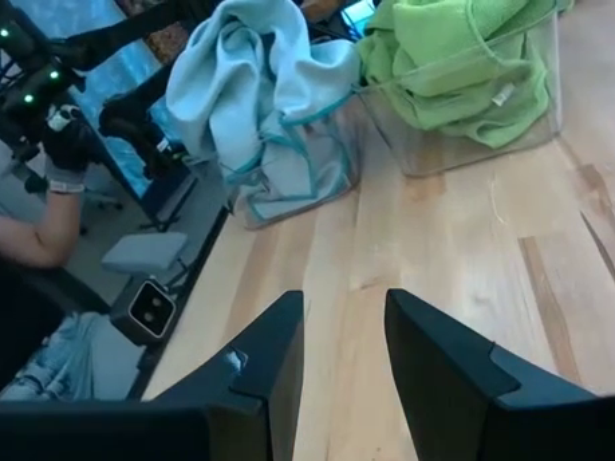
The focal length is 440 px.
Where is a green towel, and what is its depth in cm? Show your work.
Location: (474, 95)
Edges: (365, 74), (545, 74)
Apparent size = 545 − 365 = 180 px
True size ≈ 16.0 cm
Distance = focal length × true size ÷ apparent size = 440 × 16.0 ÷ 180 = 39.1 cm
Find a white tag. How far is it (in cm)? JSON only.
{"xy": [501, 98], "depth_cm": 36.4}
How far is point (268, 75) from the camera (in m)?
0.432
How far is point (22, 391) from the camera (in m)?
0.733
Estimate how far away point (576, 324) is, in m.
0.245
